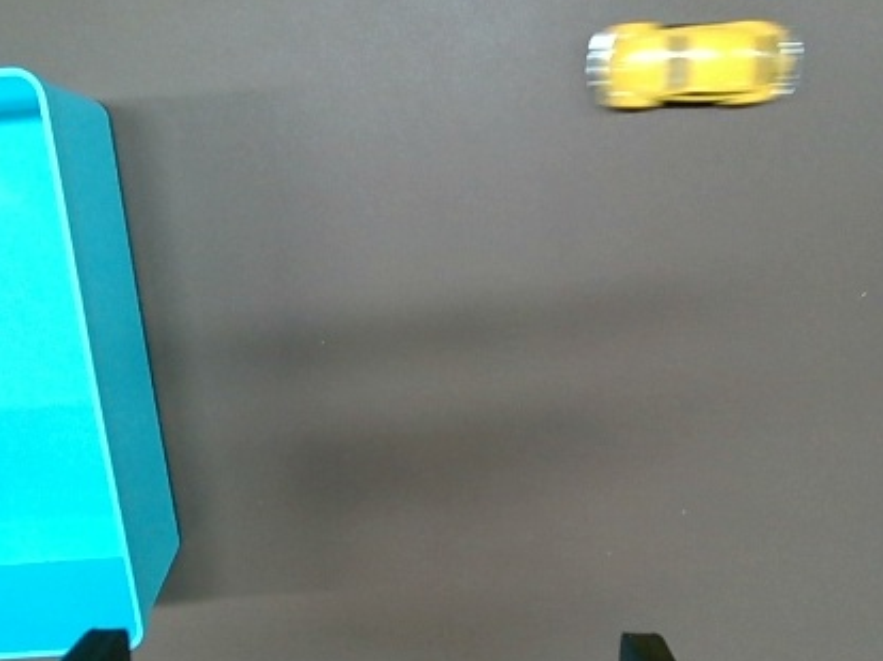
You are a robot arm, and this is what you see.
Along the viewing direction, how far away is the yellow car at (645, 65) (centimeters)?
In this image, the depth of the yellow car at (645, 65) is roughly 48.8 centimeters.

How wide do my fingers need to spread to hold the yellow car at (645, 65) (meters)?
The real-world width of the yellow car at (645, 65) is close to 0.043 meters.

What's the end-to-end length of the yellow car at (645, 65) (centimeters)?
At its longest, the yellow car at (645, 65) measures roughly 12.7 centimeters.

